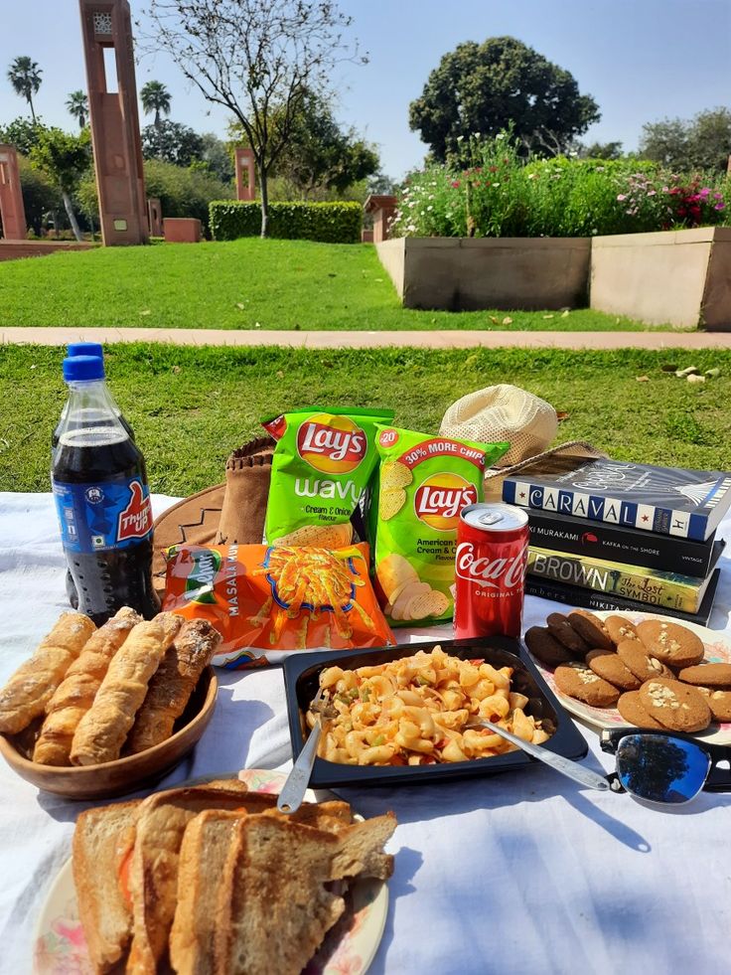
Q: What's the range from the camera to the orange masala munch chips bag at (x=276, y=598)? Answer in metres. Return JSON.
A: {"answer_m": 0.795}
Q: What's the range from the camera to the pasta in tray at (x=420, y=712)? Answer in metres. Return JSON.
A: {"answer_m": 0.642}
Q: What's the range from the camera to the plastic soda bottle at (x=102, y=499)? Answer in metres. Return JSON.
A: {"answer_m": 0.746}
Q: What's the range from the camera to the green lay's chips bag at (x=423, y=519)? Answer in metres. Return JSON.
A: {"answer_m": 0.866}
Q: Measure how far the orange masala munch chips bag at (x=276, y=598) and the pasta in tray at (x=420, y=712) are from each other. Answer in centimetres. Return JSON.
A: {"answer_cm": 20.2}
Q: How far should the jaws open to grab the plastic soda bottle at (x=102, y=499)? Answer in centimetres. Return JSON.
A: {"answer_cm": 7.8}
